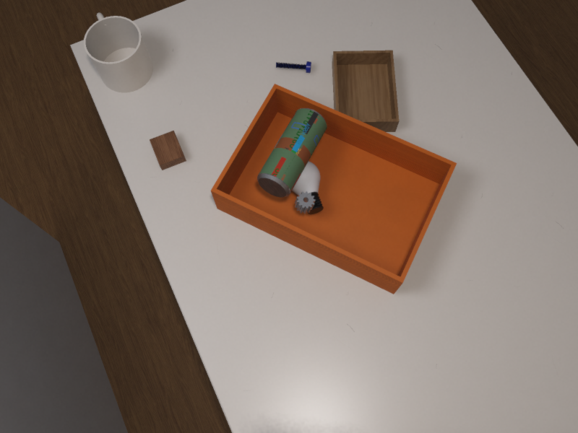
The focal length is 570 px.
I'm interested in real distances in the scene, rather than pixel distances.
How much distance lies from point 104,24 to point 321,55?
363mm

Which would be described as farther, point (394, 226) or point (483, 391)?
point (394, 226)

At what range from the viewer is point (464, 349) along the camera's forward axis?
81.5cm

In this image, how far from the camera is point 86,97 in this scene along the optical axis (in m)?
1.829

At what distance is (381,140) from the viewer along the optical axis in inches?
34.01

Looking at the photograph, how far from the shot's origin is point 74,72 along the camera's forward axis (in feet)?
6.103

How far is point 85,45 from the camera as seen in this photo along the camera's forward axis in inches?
35.28

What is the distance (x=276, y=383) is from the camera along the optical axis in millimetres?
802

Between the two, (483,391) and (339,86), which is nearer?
(483,391)

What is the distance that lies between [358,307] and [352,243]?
0.097 meters

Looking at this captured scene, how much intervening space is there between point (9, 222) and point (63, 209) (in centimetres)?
38.5

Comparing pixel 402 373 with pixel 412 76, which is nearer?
pixel 402 373

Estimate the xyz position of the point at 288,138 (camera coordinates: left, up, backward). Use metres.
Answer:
(0.001, 0.113, -0.819)

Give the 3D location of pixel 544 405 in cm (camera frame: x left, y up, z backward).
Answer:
(-35.4, -26.3, -78.9)

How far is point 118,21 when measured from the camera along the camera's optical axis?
92.3 centimetres

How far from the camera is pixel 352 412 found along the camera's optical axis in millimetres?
788

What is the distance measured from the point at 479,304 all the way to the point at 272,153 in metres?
0.375
